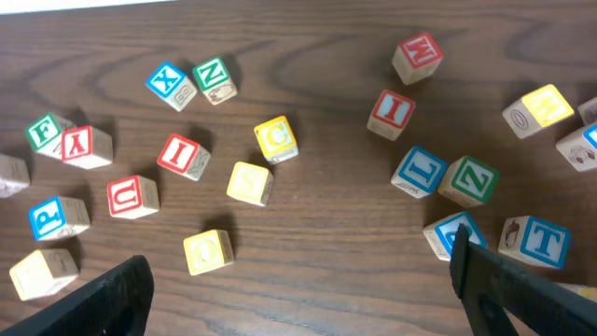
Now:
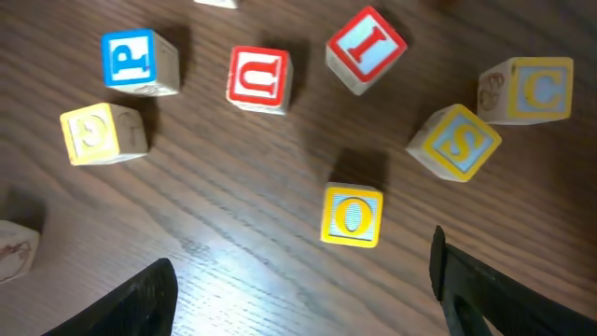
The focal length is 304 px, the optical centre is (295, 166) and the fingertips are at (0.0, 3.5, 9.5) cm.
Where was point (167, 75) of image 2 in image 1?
[76, 217]
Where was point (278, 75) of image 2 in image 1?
[135, 189]
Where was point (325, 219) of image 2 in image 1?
[189, 262]
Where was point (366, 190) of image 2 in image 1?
[207, 232]
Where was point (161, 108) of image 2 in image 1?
[81, 240]
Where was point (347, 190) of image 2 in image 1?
[195, 237]
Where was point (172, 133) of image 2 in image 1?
[92, 253]
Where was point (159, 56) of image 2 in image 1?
[66, 208]
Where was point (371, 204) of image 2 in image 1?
[212, 239]
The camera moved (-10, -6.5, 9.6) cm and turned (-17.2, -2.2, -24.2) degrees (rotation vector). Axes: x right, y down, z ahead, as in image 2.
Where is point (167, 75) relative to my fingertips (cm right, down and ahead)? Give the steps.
Same point in image 1: (76, 217)
Lens distortion: small
With the camera's turn undone = (76, 217) rotated by (17.2, 2.2, 24.2) degrees = (102, 34)
Shift in x = 102 - 167 = -65 px
Pixels from centre = 102 - 295 = -193 px
Depth = (focal length * move right - pixels from centre * move ahead) / shift = (304 * (-10) - (-193) * 9.6) / (-65) = (-3040 - (-1852.8)) / (-65) = -1187.2 / (-65) = 18.3 cm
Right of the camera = (x - centre x) * depth / focal length = (167 - 295) * 18.3 / 304 = -7.7 cm
Down from the camera = (y - centre y) * depth / focal length = (75 - 166) * 18.3 / 304 = -5.5 cm
From the fingertips = (right, down, depth) - fingertips = (-7.7, -5.5, 18.3) - (0.0, 3.5, 9.5) = (-7.7, -9.0, 8.8) cm
Between the fingers? no
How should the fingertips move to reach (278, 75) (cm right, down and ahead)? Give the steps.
Same point in image 1: (135, 189)
Lens distortion: small
With the camera's turn undone = (135, 189) rotated by (17.2, 2.2, 24.2) degrees = (165, 31)
Shift in x = 165 - 278 = -113 px
Pixels from centre = 165 - 295 = -130 px
Depth = (focal length * move right - pixels from centre * move ahead) / shift = (304 * (-10) - (-130) * 9.6) / (-113) = (-3040 - (-1248)) / (-113) = -1792 / (-113) = 15.9 cm
Right of the camera = (x - centre x) * depth / focal length = (278 - 295) * 15.9 / 304 = -0.9 cm
Down from the camera = (y - centre y) * depth / focal length = (75 - 166) * 15.9 / 304 = -4.8 cm
From the fingertips = (right, down, depth) - fingertips = (-0.9, -4.8, 15.9) - (0.0, 3.5, 9.5) = (-0.9, -8.3, 6.4) cm
Between the fingers? no
